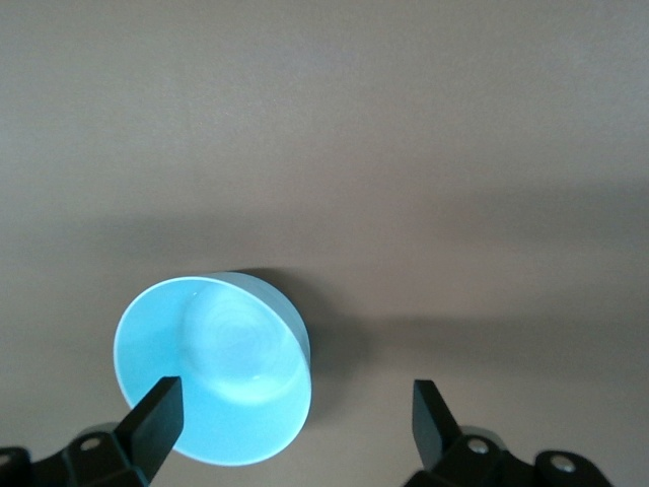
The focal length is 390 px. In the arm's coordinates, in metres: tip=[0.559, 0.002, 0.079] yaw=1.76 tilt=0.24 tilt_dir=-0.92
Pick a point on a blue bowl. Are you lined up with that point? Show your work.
Blue bowl: at (214, 370)
Where the gripper would land: (337, 310)
Error right in the image ≈ -0.087 m
Error up in the image ≈ -0.051 m
Image right, in the arm's axes = (cos(yaw), sin(yaw)) = (cos(1.76), sin(1.76)) = (-0.188, 0.982)
Image up, in the arm's axes = (-sin(yaw), cos(yaw)) = (-0.982, -0.188)
Move = error right × image right + error up × image up = -0.087 × (-0.188, 0.982) + (-0.051) × (-0.982, -0.188) = (0.066, -0.076) m
New position = tip + move = (0.559, 0.002) + (0.066, -0.076) = (0.625, -0.074) m
Distance to move = √(0.066² + (-0.076)²) = 0.101 m
Lined up (within 0.02 m)? 0.101 ≥ 0.02, so no
